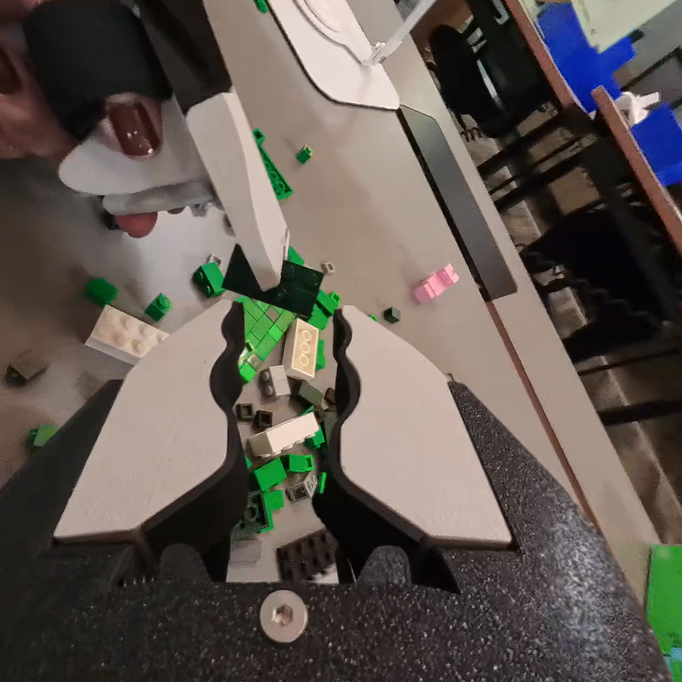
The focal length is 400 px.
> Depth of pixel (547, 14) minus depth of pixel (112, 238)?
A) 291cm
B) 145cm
B) 145cm
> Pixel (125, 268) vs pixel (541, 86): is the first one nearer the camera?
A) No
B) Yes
B) Yes
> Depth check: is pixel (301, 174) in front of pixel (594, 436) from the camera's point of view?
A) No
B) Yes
B) Yes
